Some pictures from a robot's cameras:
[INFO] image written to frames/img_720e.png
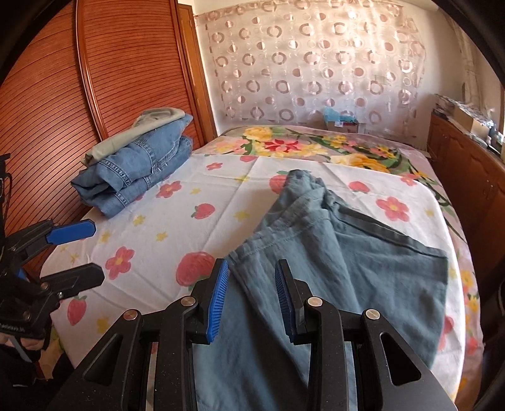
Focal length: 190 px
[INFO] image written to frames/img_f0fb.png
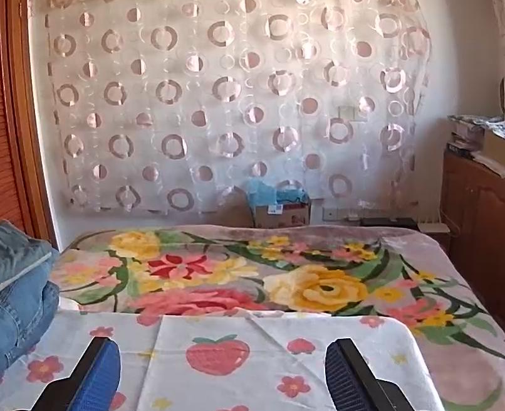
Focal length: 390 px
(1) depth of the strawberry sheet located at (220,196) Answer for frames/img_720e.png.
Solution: ~33.5 cm
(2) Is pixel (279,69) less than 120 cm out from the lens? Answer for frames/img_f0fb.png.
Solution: No
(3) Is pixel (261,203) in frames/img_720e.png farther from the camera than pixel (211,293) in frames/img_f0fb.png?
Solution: No
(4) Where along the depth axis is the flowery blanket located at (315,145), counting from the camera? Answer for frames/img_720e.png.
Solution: ~108.5 cm
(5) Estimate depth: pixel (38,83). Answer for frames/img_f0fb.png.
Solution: ~229.0 cm
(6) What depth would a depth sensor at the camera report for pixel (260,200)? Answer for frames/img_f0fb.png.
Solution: ~235.4 cm
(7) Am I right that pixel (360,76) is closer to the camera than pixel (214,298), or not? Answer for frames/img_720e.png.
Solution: No
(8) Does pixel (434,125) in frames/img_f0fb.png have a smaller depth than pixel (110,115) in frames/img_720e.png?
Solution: No
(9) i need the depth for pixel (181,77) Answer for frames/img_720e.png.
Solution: ~112.4 cm
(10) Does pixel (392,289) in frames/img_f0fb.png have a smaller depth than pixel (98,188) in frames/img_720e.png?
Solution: No
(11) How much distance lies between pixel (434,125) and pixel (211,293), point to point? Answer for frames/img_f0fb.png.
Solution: ~183.3 cm
